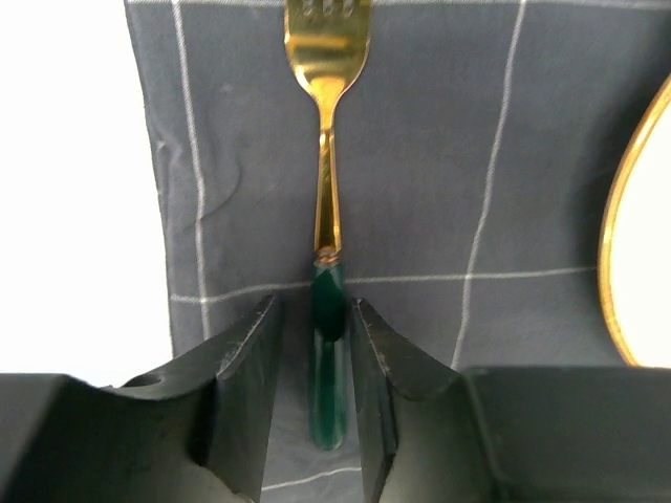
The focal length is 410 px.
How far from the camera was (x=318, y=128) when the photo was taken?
0.121m

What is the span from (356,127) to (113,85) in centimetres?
7.0

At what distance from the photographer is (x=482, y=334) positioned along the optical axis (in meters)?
0.156

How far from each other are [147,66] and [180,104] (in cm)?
1.3

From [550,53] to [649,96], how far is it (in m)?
0.037

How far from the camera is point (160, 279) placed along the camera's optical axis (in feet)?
0.455

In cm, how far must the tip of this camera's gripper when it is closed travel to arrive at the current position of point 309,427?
5.2

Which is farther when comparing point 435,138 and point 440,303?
point 440,303

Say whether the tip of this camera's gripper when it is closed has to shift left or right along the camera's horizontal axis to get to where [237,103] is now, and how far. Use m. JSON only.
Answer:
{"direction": "left", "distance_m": 0.021}

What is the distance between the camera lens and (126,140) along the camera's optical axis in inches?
4.77

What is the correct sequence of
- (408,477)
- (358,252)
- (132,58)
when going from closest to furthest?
(408,477) → (132,58) → (358,252)

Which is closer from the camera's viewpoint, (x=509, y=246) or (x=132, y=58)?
(x=132, y=58)

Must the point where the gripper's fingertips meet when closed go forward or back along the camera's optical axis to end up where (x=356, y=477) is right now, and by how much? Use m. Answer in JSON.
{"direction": "forward", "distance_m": 0.029}

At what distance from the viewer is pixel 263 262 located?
13.6 centimetres

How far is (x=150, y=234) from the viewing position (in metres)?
0.133

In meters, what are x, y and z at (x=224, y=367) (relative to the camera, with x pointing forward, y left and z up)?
(0.084, 0.022, -0.022)

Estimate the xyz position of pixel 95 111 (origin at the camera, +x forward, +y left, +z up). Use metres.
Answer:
(0.117, 0.068, 0.042)

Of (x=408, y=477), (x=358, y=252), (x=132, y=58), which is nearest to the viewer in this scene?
(x=408, y=477)

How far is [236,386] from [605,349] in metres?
0.154

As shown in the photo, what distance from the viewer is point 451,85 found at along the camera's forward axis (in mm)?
120

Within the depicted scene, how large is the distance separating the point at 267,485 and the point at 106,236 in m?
0.122

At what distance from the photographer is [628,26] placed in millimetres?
119

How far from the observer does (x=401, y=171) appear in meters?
0.128

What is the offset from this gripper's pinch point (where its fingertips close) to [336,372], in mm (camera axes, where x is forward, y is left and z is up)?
(0, -7, -25)

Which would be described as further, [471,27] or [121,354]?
[121,354]

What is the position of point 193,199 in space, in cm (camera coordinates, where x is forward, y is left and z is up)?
(12.6, 4.3, 1.8)

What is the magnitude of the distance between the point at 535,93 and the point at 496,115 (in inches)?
0.51
